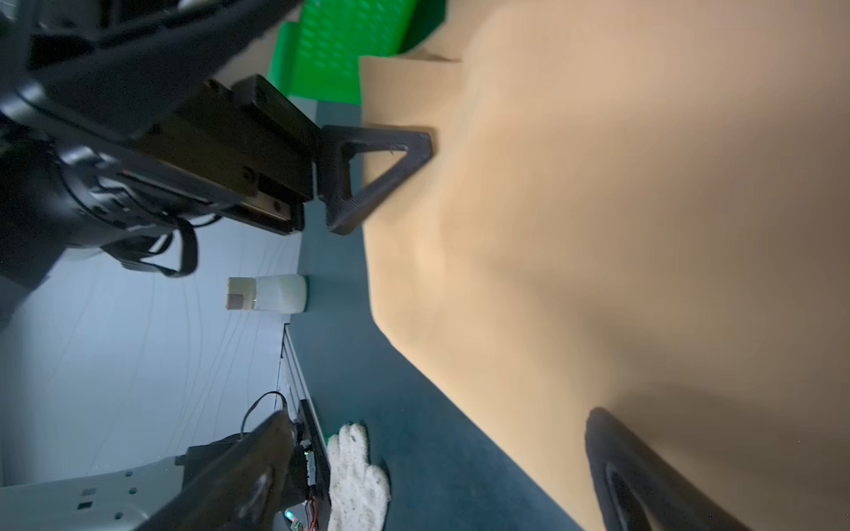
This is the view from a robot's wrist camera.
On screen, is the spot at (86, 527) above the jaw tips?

no

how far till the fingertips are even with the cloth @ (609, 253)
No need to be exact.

about 3 centimetres

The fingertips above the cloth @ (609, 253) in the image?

no

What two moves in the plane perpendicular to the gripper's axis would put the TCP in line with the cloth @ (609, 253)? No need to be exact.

right: 6 centimetres / up: 4 centimetres

